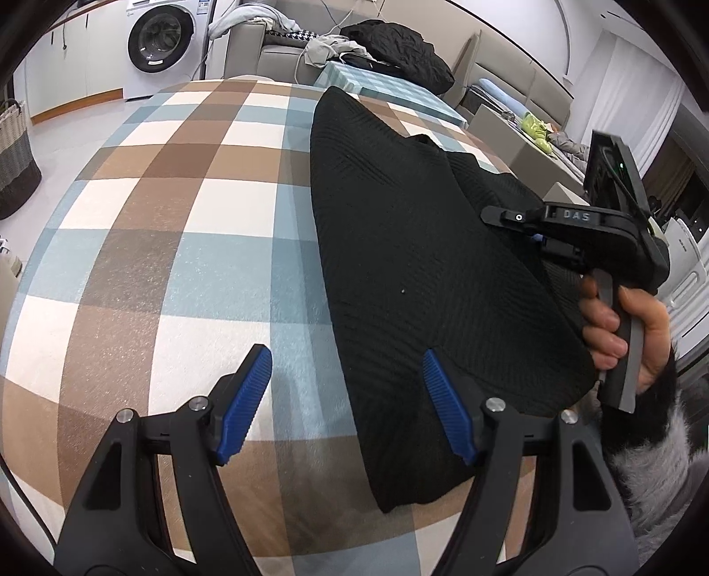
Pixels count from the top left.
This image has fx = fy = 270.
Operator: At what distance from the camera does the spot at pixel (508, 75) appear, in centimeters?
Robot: 225.3 centimeters
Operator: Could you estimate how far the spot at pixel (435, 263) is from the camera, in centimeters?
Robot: 15.5 centimeters
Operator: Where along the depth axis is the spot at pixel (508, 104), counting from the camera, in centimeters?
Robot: 209.3 centimeters
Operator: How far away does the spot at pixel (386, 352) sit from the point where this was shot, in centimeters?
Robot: 11.9 centimeters
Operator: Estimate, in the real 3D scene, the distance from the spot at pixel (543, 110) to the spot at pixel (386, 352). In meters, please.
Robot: 4.480 meters
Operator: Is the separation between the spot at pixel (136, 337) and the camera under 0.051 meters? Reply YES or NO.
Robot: NO
